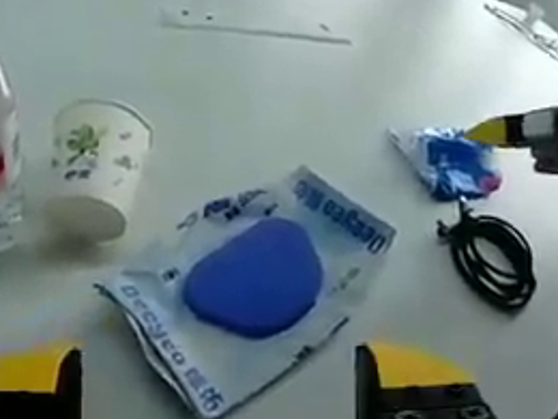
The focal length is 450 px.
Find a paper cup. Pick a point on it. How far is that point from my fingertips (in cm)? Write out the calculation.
Where the fingertips would meet: at (211, 327), depth ≈ 12.4 cm
Paper cup: at (104, 136), depth ≈ 28.6 cm
Ahead = object depth − fingertip depth = 28.6 − 12.4 = 16.2 cm
Right of the fingertips ≈ -7.2 cm
Down from the fingertips ≈ -6.1 cm
Total distance = √(ahead² + right² + down²) = √(16.2² + (-7.2)² + (-6.1)²) = 18.7 cm
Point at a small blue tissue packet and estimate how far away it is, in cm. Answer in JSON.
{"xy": [265, 269], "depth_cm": 29.9}
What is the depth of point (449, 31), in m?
0.896
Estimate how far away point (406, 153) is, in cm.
46.4
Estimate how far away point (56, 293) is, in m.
0.258
